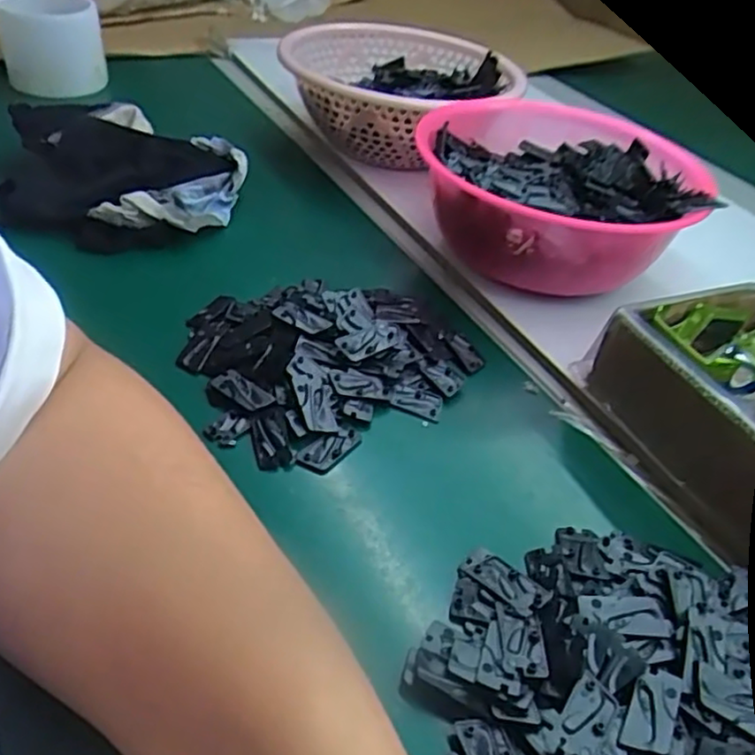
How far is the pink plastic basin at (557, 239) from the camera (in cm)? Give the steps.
Edges: (414, 138), (714, 199)
Physical size: about 21.3 cm
Size in the image = sqrt((714 - 414)^2 + (199 - 138)^2) = 306 px
Focal length: about 690 px
Depth = focal length * physical size / size in the image = 690 * 21.3 / 306 = 48.0 cm
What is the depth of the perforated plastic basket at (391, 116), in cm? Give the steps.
Edges: (278, 44), (524, 92)
Physical size: about 22.2 cm
Size in the image = sqrt((524 - 278)^2 + (92 - 44)^2) = 251 px
Depth = focal length * physical size / size in the image = 690 * 22.2 / 251 = 61.0 cm
